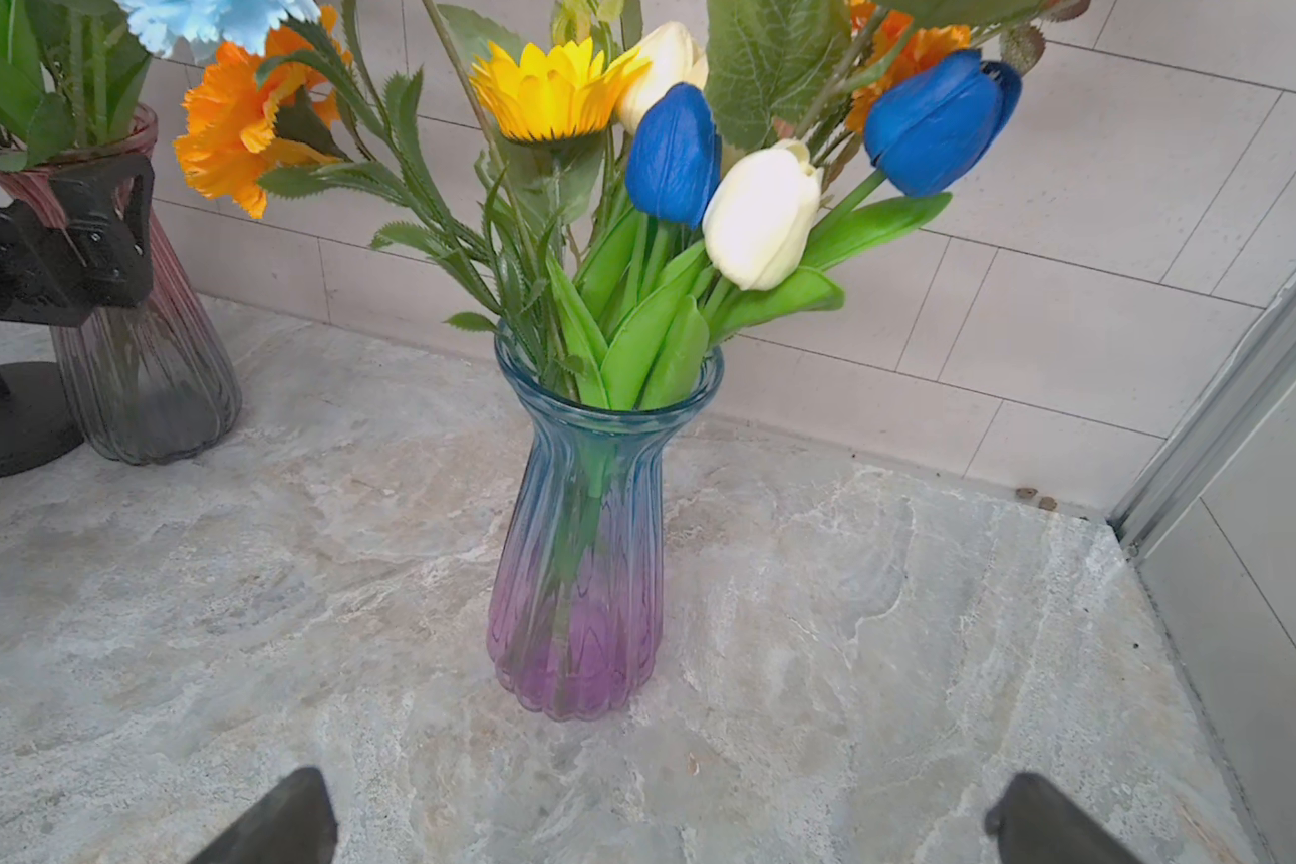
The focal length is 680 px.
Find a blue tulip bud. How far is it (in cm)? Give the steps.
Position in the image: (934, 125)
Edge pixels: (906, 80), (982, 156)
Apparent size = √((982 − 906)² + (156 − 80)²) = 107 px
Real size ≈ 3.1 cm
Distance = focal length × real size / apparent size = 680 × 3.1 / 107 = 19.7 cm
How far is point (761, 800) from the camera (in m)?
0.378
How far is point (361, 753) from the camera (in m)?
0.368
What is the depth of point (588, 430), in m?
0.278
